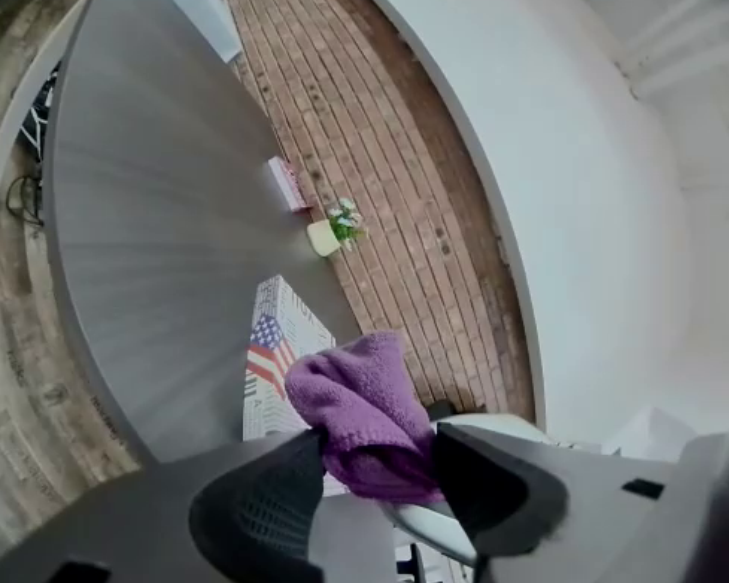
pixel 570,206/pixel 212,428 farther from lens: pixel 570,206
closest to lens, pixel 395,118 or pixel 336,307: pixel 336,307
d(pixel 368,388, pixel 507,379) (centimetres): 113.4
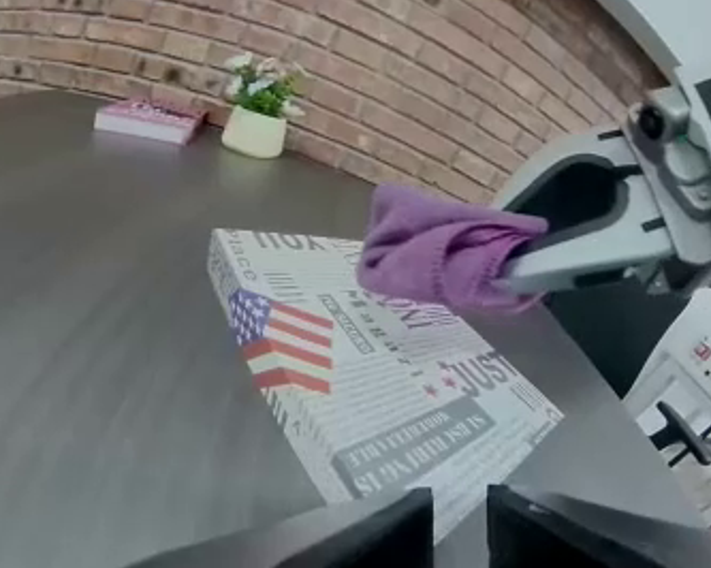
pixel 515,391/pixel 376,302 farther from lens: pixel 376,302
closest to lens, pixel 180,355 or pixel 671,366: pixel 180,355
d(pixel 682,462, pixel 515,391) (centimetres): 228.7
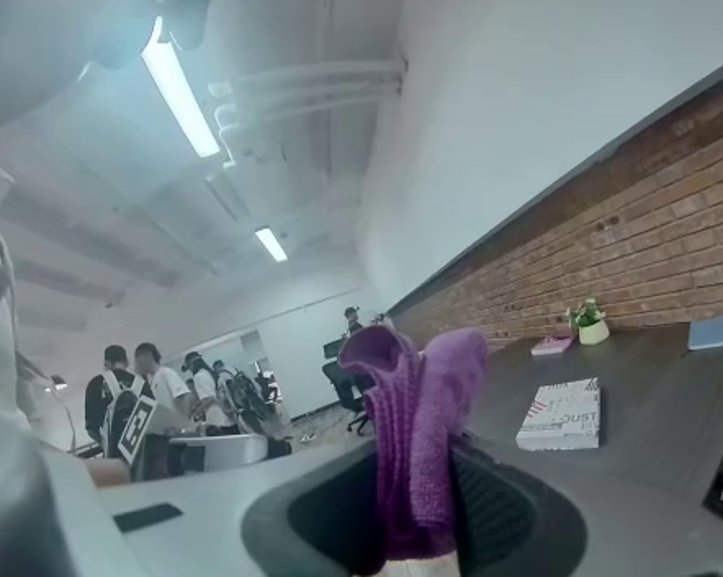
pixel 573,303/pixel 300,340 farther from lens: pixel 300,340
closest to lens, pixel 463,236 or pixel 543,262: pixel 543,262
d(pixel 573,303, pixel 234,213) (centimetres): 322.0
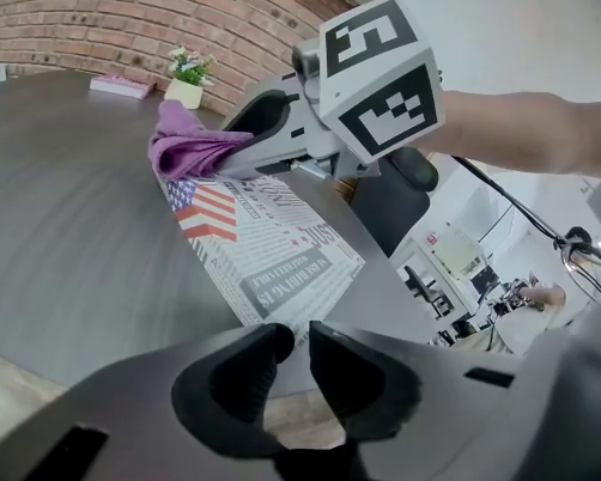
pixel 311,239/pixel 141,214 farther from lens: pixel 311,239
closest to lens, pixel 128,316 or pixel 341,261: pixel 128,316
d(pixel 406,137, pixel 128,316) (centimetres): 20.5
